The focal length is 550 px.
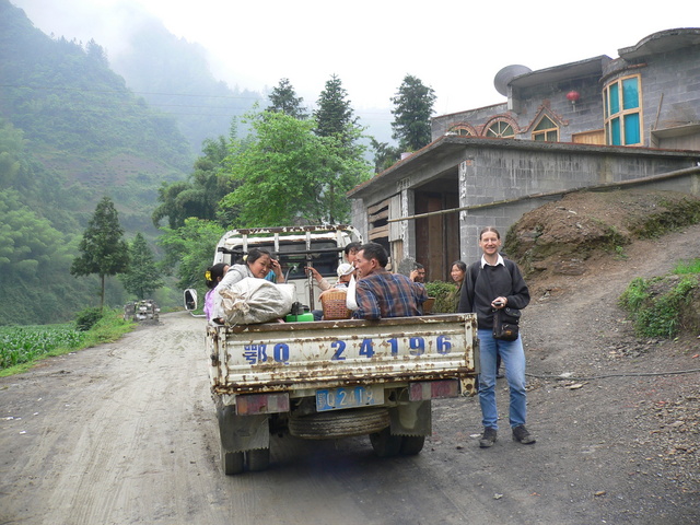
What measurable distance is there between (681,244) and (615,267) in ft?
5.04

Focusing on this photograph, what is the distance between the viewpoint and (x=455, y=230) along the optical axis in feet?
54.4

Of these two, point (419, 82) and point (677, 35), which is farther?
point (419, 82)

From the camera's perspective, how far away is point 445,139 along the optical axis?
11.5 metres

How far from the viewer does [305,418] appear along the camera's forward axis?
4.17m

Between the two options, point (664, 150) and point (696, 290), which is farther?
point (664, 150)

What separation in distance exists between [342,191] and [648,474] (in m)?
22.3

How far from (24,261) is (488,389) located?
76.1 m

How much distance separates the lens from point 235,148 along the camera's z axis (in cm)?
2695

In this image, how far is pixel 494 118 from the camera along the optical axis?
26172 mm

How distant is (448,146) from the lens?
11.9 meters

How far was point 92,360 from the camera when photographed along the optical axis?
13.4 meters

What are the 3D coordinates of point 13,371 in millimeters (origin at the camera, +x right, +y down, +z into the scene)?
(-7229, 2339, 11758)

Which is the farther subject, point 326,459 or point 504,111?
point 504,111

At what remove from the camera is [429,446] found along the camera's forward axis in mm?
5051

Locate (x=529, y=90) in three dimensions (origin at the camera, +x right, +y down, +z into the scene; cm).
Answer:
(804, -770, 2444)

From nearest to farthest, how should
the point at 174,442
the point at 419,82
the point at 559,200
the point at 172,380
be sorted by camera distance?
1. the point at 174,442
2. the point at 172,380
3. the point at 559,200
4. the point at 419,82

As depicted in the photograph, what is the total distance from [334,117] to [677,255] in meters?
26.5

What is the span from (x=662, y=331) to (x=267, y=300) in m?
5.21

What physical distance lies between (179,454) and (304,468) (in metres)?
1.32

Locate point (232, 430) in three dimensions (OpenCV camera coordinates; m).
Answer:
(-0.90, 1.29, 4.21)

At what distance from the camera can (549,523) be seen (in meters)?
3.32

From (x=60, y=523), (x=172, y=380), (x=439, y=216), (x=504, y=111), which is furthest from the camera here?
(x=504, y=111)
